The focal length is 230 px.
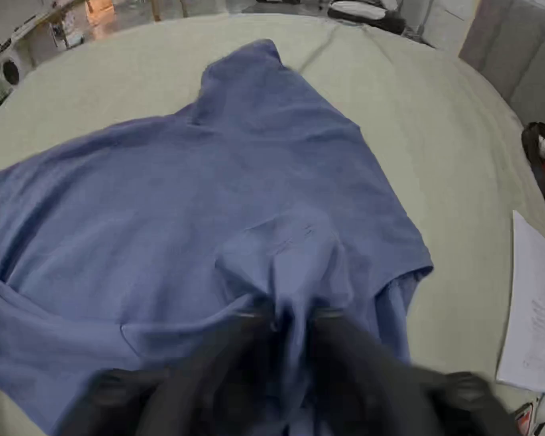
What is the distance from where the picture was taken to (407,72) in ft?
1.08

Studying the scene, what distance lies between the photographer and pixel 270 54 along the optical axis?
26.9 centimetres

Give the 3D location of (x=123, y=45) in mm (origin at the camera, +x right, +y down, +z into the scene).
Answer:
(-434, -469, 420)

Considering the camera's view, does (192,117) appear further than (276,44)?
No

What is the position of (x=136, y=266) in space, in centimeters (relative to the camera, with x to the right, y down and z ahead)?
(-10.7, 3.9, 15.6)

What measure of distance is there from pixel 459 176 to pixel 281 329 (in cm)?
26.4

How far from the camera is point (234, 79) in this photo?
245 millimetres

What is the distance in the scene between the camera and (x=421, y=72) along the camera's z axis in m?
0.34

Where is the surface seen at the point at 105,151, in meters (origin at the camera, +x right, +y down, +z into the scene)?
(-0.199, -0.074, 0.213)

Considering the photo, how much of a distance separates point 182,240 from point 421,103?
37.6 centimetres

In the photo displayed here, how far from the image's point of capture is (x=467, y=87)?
13.03 inches

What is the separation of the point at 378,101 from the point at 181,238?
11.70 inches

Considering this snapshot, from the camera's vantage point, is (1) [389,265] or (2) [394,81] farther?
(2) [394,81]

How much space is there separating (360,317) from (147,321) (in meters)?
0.14

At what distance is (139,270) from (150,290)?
0.02 metres

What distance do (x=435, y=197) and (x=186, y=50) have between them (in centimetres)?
49.1

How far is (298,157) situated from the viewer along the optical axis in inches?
8.16

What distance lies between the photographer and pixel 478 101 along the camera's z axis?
0.31 meters

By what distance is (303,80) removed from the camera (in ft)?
0.87

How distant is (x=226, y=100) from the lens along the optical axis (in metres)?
0.23

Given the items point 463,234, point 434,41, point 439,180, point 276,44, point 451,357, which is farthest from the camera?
point 434,41

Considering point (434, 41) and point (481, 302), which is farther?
point (434, 41)

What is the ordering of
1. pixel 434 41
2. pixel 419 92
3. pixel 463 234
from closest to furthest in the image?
pixel 463 234
pixel 419 92
pixel 434 41
